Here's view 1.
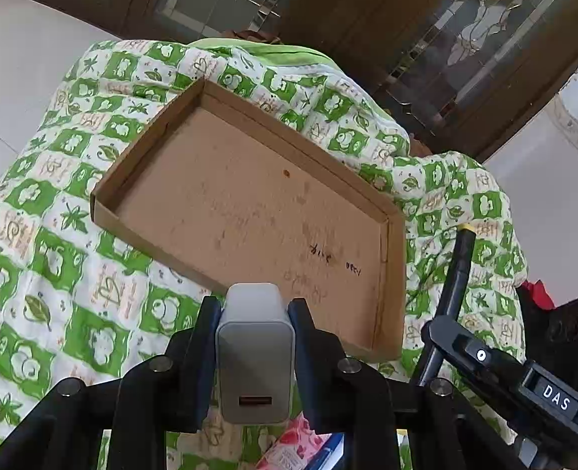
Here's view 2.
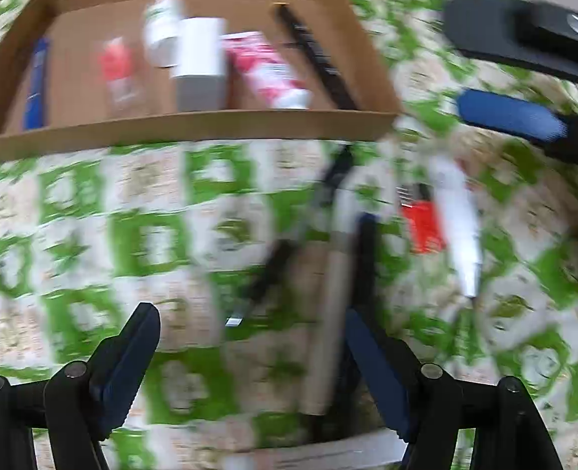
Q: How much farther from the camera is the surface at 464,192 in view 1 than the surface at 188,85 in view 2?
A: 229 millimetres
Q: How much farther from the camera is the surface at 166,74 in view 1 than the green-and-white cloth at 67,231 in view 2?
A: 170 millimetres
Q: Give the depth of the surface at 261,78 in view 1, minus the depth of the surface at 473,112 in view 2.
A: 224 millimetres
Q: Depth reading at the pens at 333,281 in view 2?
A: Approx. 162 millimetres
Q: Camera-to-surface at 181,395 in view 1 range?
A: Approx. 70 millimetres
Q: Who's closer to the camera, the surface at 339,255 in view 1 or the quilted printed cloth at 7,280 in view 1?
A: The quilted printed cloth at 7,280 in view 1
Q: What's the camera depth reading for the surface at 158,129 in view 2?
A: Approx. 156 millimetres
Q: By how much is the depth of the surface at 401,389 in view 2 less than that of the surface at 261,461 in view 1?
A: 118 millimetres
